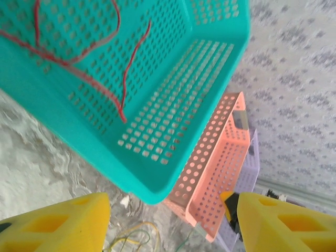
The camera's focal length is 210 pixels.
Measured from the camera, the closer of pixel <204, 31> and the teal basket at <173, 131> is the teal basket at <173, 131>.
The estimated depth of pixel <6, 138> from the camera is 18.7 cm.
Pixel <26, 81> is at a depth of 10.2 cm.
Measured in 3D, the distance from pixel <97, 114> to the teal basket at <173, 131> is 9.9 cm.
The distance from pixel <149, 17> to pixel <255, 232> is 30.7 cm.
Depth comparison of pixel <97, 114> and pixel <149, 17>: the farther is pixel <149, 17>.
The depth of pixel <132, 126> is 28.8 cm.
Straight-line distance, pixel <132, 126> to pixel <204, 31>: 23.4 cm.
